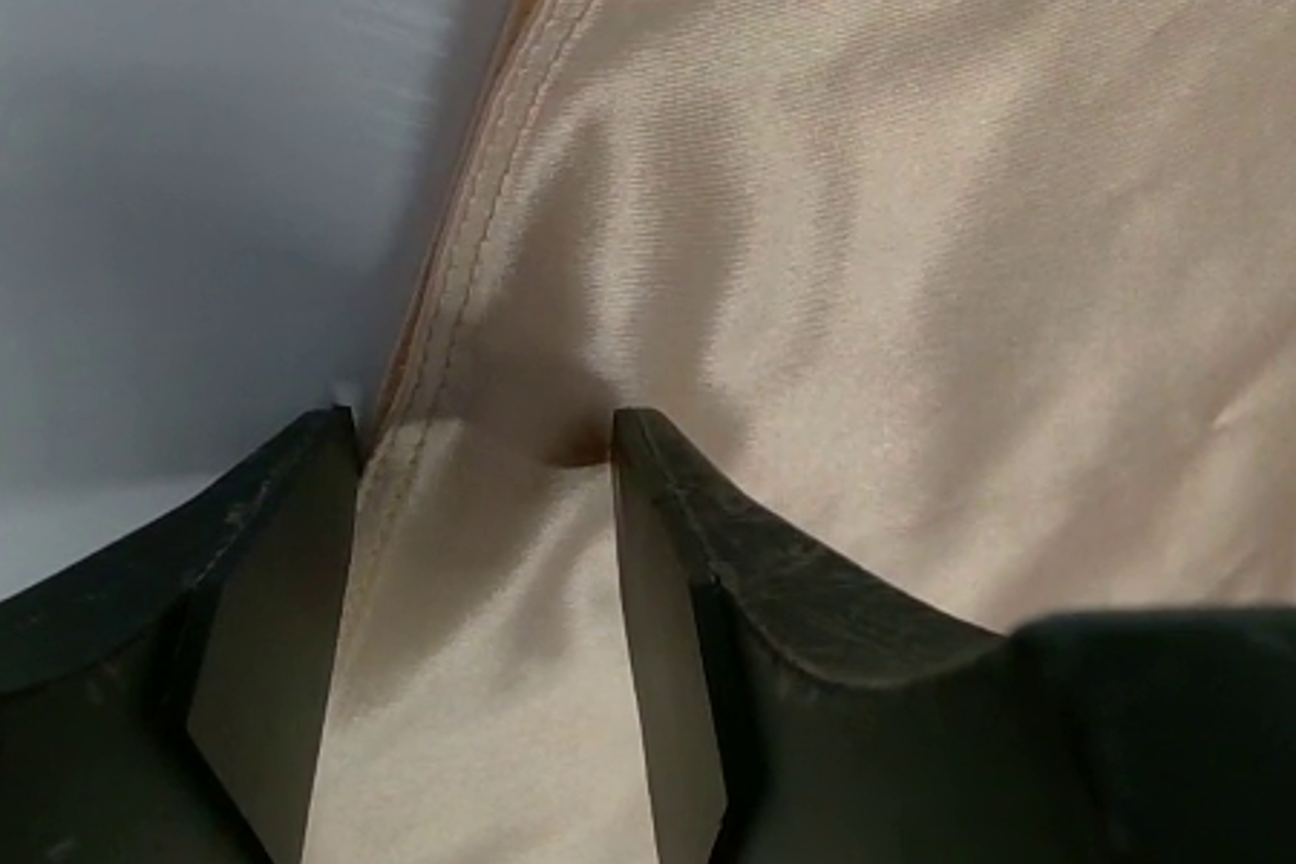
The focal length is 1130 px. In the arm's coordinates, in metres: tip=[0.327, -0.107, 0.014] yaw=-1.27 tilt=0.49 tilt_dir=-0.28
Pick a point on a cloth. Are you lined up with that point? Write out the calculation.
Cloth: pixel (954, 142)
Going straight down, the gripper lands at: (477, 421)
Offset right in the picture ≈ 0.068 m
Offset up in the picture ≈ 0.032 m
Picture right, in the arm's axes = (cos(yaw), sin(yaw)) = (cos(-1.27), sin(-1.27)) = (0.296, -0.955)
Picture up, in the arm's axes = (-sin(yaw), cos(yaw)) = (0.955, 0.296)
Move = offset right · picture right + offset up · picture up = 0.068 · (0.296, -0.955) + 0.032 · (0.955, 0.296) = (0.051, -0.055) m
New position = tip + move = (0.327, -0.107) + (0.051, -0.055) = (0.378, -0.162) m
Distance to move = √(0.051² + (-0.055)²) = 0.075 m
Lined up (within 0.02 m)? 0.075 ≥ 0.02, so no
